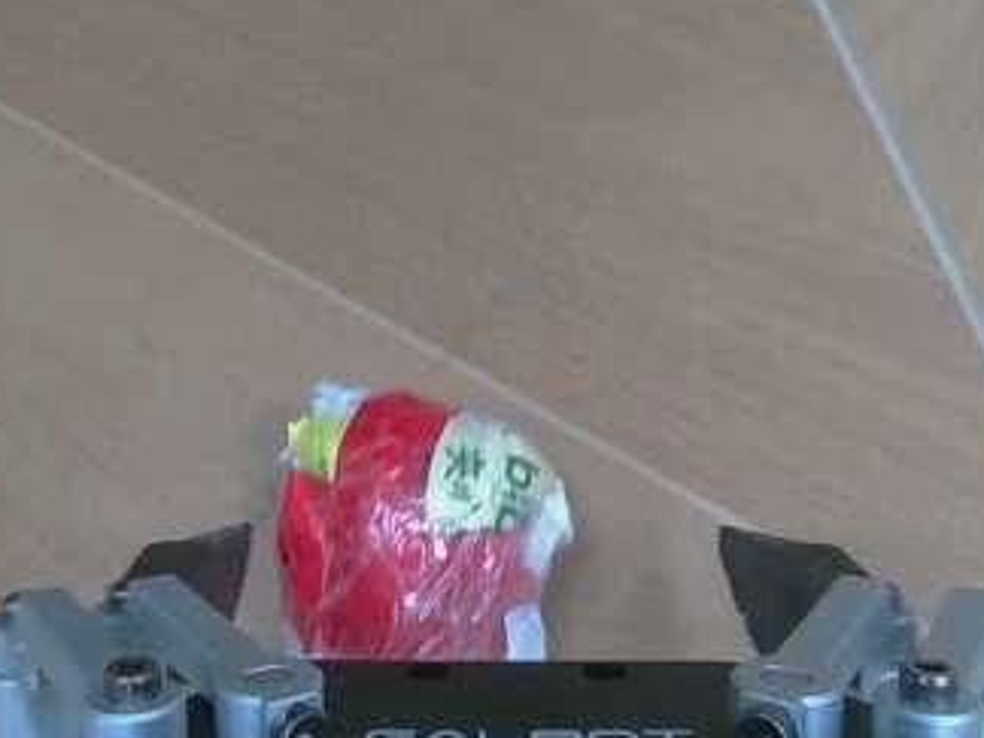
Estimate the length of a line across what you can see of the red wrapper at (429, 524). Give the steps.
Real size ≈ 5.5 cm
Opposite edges: (276, 518), (573, 531)
Apparent size = sqrt((573 - 276)^2 + (531 - 518)^2) = 297 px
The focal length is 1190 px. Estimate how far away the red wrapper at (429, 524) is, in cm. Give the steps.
Depth = focal length * real size / apparent size = 1190 * 5.5 / 297 = 22.0 cm
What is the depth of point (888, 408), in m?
0.249
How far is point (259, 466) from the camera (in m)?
0.259
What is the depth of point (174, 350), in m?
0.274
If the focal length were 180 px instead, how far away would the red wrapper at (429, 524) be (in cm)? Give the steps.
Depth = focal length * real size / apparent size = 180 * 5.5 / 297 = 3.3 cm
